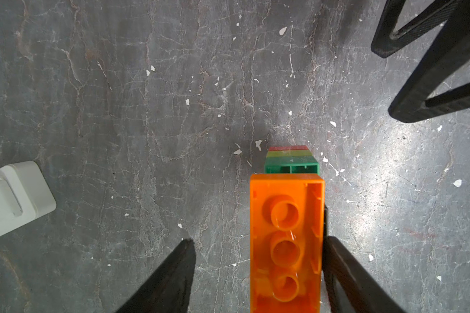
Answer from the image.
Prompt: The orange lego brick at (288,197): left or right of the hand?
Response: Hmm, right.

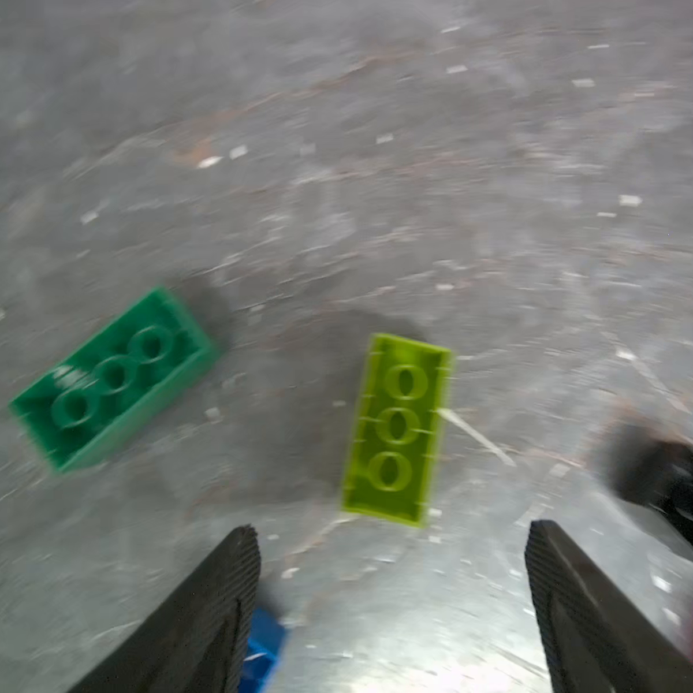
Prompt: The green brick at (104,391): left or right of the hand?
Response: Hmm, left.

